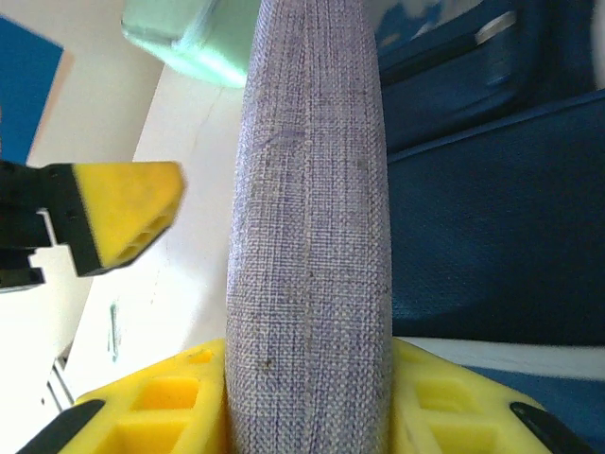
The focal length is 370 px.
Tell me the distance from the viewpoint to the bag at (492, 236). No need to be exact. Spell it out.
Fifteen centimetres
Tell me the distance from the viewpoint to the long grey fabric pouch at (308, 217). No need to be exact. Spell it out.
Seven centimetres
Tell me the distance from the viewpoint to the surface at (252, 299). No need to be exact. Spell it out.
Six centimetres
